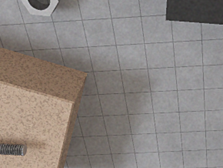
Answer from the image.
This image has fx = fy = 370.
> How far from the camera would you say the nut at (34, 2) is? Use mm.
It's 190 millimetres away.
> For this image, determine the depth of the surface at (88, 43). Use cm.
It's 20.1 centimetres away.
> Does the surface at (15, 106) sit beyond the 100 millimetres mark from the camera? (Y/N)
Y.
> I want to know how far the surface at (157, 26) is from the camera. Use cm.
Roughly 18.9 centimetres.
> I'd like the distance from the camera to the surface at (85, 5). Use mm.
190 millimetres, roughly.
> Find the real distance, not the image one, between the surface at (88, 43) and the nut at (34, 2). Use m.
My estimate is 0.033 metres.
